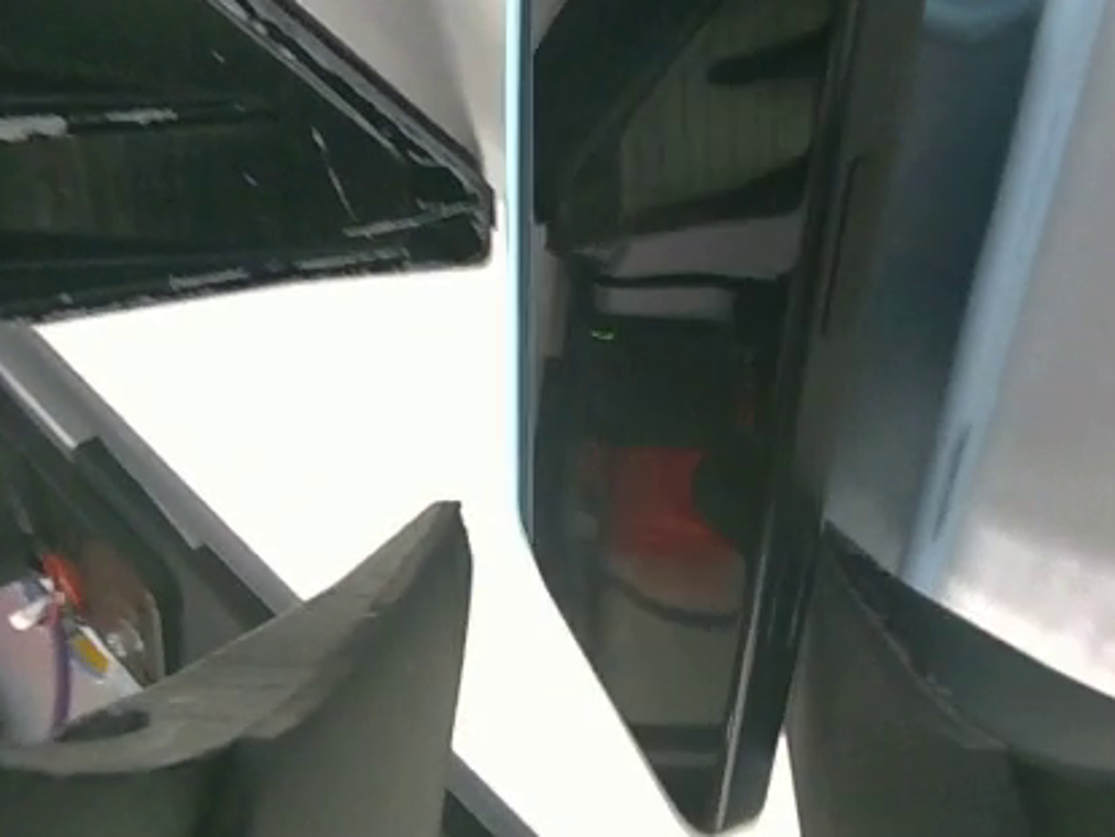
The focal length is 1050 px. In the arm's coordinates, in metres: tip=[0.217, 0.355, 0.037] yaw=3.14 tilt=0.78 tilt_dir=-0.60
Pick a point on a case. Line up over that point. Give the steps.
Case: at (1057, 90)
Going straight down, the gripper lands at: (717, 453)
Error right in the picture ≈ 0.043 m
Error up in the picture ≈ 0.061 m
Picture right, in the arm's axes = (cos(yaw), sin(yaw)) = (cos(3.14), sin(3.14)) = (-1.000, 0.002)
Picture up, in the arm's axes = (-sin(yaw), cos(yaw)) = (-0.002, -1.000)
Move = error right × picture right + error up × picture up = 0.043 × (-1.000, 0.002) + 0.061 × (-0.002, -1.000) = (-0.043, -0.061) m
Target = tip + move = (0.217, 0.355) + (-0.043, -0.061) = (0.174, 0.294) m
Distance to move = √((-0.043)² + (-0.061)²) = 0.075 m
Lined up before moving (within 0.02 m)? 0.075 ≥ 0.02, so no
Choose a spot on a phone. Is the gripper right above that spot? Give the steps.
Phone: at (680, 275)
Going straight down, the gripper lands at: (717, 453)
Error right in the picture ≈ 0.001 m
Error up in the picture ≈ 0.033 m
Picture right, in the arm's axes = (cos(yaw), sin(yaw)) = (cos(3.14), sin(3.14)) = (-1.000, 0.002)
Picture up, in the arm's axes = (-sin(yaw), cos(yaw)) = (-0.002, -1.000)
Move = error right × picture right + error up × picture up = 0.001 × (-1.000, 0.002) + 0.033 × (-0.002, -1.000) = (-0.001, -0.033) m
Target = tip + move = (0.217, 0.355) + (-0.001, -0.033) = (0.216, 0.322) m
Distance to move = √((-0.001)² + (-0.033)²) = 0.033 m
Lined up (within 0.02 m)? 0.033 ≥ 0.02, so no
